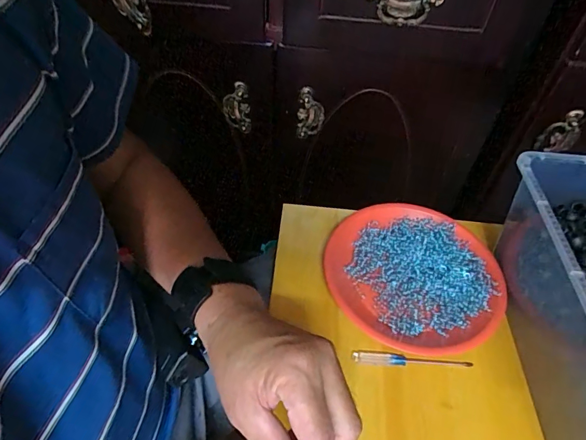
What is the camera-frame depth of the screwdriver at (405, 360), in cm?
41.4
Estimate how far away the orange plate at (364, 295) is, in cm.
47.6
